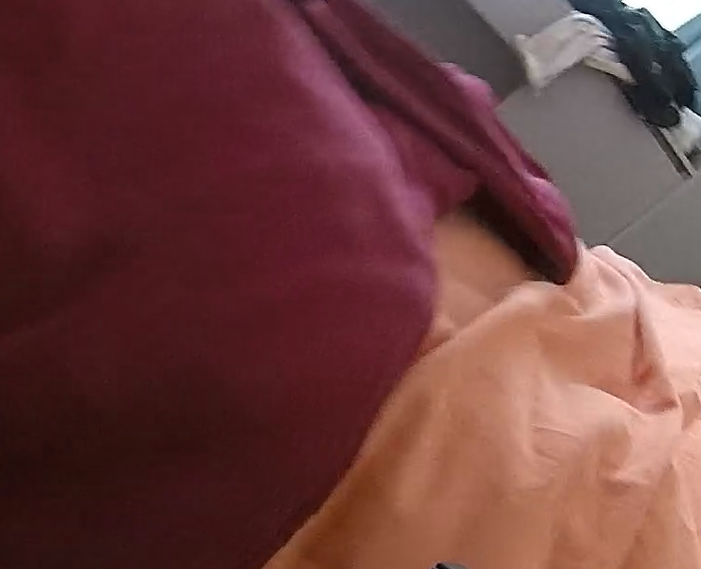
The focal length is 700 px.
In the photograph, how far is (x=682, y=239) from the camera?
6.025ft

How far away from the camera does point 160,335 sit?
0.485ft

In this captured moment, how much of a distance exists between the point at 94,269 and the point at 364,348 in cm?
6.5

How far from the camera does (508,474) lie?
0.651ft

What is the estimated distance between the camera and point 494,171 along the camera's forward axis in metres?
0.329

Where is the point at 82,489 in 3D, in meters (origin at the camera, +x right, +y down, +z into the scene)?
(-0.059, 0.045, 0.142)

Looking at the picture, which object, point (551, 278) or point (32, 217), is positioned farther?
point (551, 278)

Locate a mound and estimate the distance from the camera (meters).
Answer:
(616,463), 0.253 meters

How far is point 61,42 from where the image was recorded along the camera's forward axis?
0.158 meters

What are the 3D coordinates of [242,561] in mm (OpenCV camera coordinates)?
(-24, 63, 150)

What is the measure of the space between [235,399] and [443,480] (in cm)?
6.7

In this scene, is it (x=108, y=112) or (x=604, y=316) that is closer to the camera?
(x=108, y=112)

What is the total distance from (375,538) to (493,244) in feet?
0.678

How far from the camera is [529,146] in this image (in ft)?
6.040

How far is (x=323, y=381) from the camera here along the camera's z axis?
6.25 inches

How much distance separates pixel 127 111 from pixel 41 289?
0.164 feet

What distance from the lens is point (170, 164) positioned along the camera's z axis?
0.530ft

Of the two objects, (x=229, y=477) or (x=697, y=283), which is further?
(x=697, y=283)
